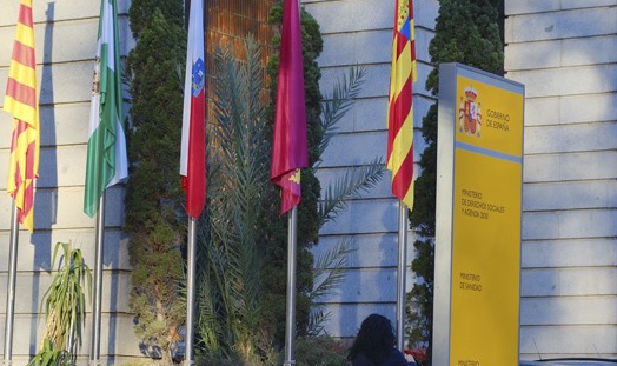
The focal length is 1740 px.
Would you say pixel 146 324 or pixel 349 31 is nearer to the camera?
pixel 146 324

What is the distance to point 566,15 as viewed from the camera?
29.9m

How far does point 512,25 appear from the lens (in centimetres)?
3045

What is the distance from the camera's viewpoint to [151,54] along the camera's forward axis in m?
19.8

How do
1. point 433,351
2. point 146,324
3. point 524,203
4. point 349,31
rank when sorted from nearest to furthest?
point 433,351
point 146,324
point 349,31
point 524,203

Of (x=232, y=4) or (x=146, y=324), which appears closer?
(x=146, y=324)

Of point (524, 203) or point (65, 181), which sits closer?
point (65, 181)

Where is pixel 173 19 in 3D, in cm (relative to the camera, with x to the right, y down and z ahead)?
(-157, -191, 2021)

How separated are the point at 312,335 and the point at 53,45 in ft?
16.4

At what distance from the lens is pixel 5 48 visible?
21962 millimetres

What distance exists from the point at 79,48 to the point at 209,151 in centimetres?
256

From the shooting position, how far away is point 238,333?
1884 cm

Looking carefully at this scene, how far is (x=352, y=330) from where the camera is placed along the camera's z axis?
24146 mm

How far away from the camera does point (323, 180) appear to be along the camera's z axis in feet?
83.6

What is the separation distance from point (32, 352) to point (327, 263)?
3.85 m

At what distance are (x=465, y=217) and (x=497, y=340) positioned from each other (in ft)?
4.23

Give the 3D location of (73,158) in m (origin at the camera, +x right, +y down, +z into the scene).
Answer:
(-2.85, -0.30, 20.97)

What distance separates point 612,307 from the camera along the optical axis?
2896 cm

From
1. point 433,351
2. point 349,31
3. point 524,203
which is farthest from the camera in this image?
point 524,203

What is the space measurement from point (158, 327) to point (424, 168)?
11.4 feet

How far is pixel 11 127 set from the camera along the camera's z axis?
2169 centimetres

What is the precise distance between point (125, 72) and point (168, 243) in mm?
2120

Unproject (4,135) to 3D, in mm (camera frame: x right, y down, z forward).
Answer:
(-3838, -594, 21800)
